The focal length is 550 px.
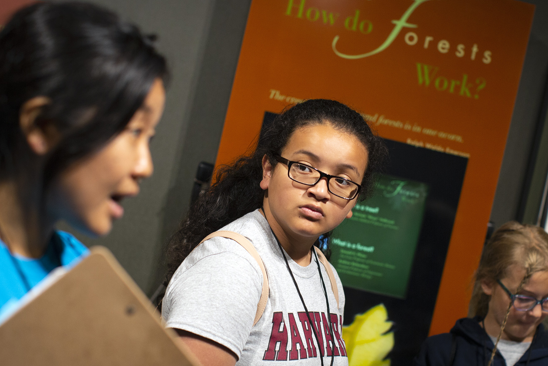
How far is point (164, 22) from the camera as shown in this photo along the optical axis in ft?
9.36

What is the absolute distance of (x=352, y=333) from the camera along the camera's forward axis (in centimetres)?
265

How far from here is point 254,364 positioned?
128 cm

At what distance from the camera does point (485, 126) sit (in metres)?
2.81

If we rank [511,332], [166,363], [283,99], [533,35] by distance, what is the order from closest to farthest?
[166,363]
[511,332]
[283,99]
[533,35]

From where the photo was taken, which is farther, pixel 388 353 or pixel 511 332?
pixel 388 353

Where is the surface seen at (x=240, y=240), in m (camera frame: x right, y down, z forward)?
(-0.08, 0.14, 1.36)

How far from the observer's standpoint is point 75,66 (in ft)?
2.38

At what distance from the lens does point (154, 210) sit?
2.86 metres

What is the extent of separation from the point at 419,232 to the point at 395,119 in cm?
59

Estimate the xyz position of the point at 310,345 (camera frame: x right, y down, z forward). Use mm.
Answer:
(95, 417, 1404)

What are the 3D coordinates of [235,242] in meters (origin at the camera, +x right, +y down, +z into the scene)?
(-0.09, 0.15, 1.35)

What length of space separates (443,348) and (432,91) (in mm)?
1310

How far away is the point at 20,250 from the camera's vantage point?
804mm

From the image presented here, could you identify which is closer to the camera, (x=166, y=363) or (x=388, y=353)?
(x=166, y=363)

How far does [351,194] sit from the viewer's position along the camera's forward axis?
1557 millimetres

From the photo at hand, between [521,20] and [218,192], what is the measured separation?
1.96 metres

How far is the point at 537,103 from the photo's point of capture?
308cm

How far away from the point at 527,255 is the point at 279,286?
1184mm

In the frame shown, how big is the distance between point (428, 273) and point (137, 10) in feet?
6.56

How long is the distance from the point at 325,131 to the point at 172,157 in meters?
1.46

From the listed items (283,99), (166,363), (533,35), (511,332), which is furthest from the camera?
(533,35)
